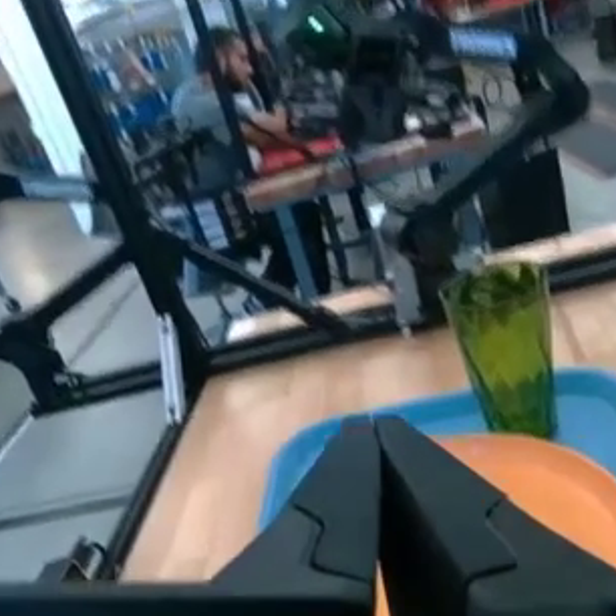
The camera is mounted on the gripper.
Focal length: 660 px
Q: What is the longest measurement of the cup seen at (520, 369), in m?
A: ~0.151 m.
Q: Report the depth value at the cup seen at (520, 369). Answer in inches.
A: ~21.9 in.
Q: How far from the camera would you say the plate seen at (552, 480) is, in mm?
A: ~526 mm.
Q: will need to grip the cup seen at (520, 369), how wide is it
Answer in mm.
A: ~73 mm.
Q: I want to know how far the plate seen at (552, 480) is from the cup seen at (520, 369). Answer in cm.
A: ~9.5 cm.
